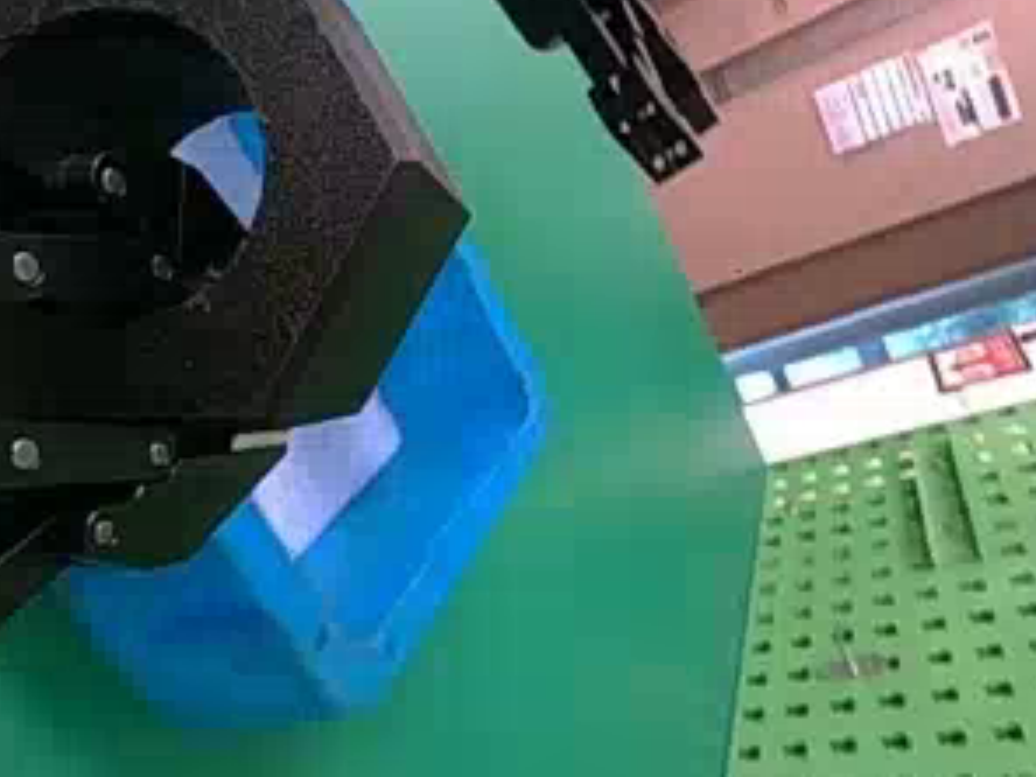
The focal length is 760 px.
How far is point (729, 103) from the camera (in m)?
2.663
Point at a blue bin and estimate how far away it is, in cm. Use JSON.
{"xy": [257, 638], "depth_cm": 26.3}
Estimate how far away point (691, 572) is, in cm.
87.3
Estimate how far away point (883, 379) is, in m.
1.649
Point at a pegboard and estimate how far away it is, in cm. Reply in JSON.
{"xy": [915, 572], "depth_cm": 92.7}
